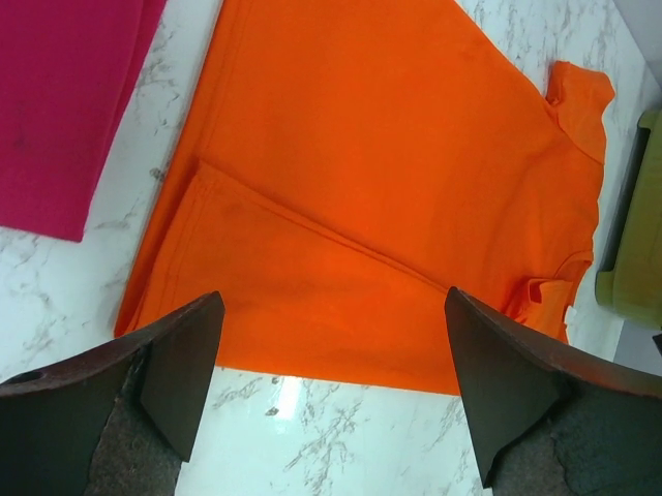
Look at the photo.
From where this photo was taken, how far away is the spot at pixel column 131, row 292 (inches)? It's roughly 9.2 inches from the lens.
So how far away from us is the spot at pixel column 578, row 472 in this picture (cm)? The spot at pixel column 578, row 472 sits about 6.9 centimeters away.
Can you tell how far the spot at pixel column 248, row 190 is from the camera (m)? Looks like 0.262 meters.
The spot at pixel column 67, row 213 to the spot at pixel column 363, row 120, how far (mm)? That's roughly 208 millimeters.
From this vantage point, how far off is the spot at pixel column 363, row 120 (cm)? I'd say 31.2 centimeters.
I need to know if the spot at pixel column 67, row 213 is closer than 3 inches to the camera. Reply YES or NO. NO
